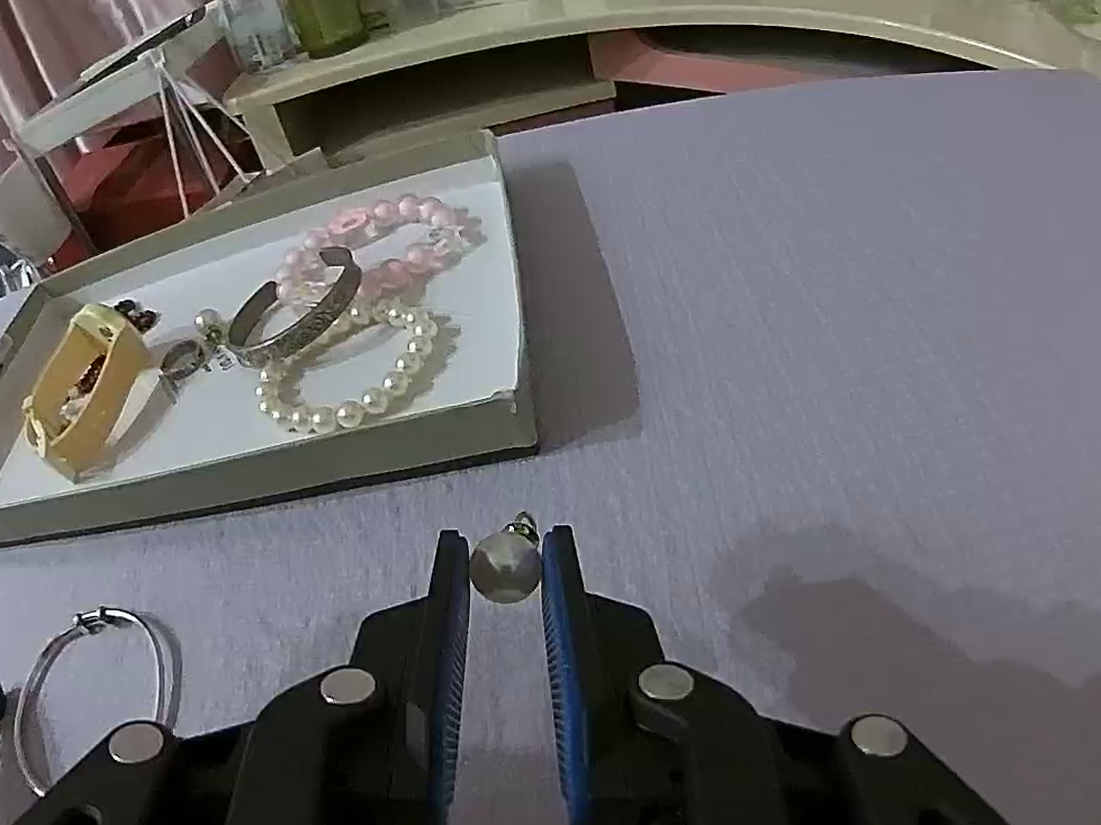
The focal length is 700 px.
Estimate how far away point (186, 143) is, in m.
0.643
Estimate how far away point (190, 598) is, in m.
0.202
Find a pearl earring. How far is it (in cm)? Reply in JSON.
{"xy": [504, 568], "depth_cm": 12.0}
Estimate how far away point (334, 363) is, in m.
0.267
